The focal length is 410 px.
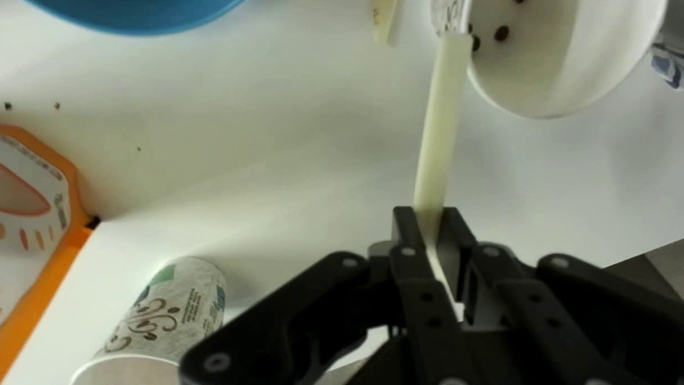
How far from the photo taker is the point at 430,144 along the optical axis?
0.157m

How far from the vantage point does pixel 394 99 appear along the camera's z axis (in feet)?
0.979

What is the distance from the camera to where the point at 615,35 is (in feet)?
0.629

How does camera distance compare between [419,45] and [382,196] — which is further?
[382,196]

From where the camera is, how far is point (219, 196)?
32.6 cm

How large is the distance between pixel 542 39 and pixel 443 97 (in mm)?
134

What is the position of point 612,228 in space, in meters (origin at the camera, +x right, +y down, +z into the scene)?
(0.241, 0.032, 0.362)

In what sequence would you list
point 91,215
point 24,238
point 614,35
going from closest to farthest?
1. point 614,35
2. point 24,238
3. point 91,215

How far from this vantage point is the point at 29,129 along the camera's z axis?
11.52 inches

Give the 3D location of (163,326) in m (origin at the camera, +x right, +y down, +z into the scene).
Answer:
(-0.115, 0.087, 0.269)

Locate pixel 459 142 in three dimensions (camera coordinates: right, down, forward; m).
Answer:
(0.091, -0.039, 0.317)

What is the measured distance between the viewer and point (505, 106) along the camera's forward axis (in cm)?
18.9

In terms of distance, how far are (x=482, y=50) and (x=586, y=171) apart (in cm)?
14.5

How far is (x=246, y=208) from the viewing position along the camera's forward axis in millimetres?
333

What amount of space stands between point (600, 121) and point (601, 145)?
21 millimetres

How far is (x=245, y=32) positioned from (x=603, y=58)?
0.681 ft

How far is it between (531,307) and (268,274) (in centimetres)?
29.6

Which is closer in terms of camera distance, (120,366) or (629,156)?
(120,366)

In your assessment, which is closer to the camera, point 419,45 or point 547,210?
point 419,45

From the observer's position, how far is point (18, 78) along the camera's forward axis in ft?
0.907

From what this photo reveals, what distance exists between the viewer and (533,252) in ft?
1.216

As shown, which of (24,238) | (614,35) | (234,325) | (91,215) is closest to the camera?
(234,325)
